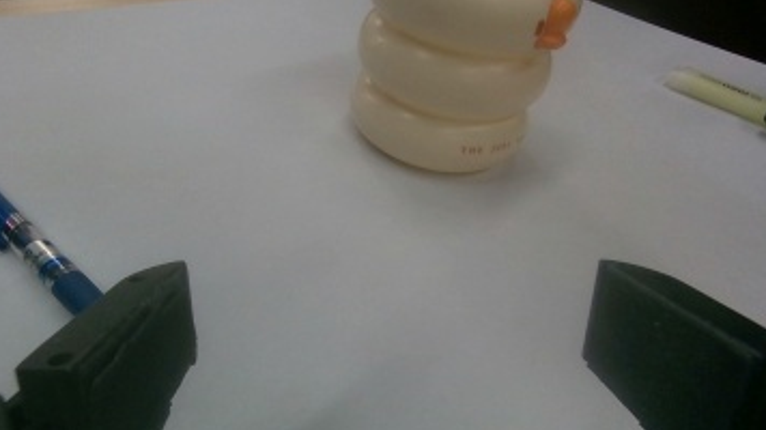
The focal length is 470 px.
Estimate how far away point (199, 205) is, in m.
0.214
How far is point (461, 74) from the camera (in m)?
0.212
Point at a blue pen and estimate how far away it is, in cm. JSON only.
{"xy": [20, 231], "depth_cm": 18.0}
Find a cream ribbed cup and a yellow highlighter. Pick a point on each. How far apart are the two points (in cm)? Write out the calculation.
Cream ribbed cup: at (452, 93), depth ≈ 21.7 cm
Yellow highlighter: at (719, 87), depth ≈ 37.2 cm
Difference across the image ≈ 25.8 cm
Depth difference = 37.2 − 21.7 = 15.5 cm
Total distance = √(difference across the image² + depth difference²) = √(25.8² + 15.5²) = 30.1 cm
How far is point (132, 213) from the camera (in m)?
0.205
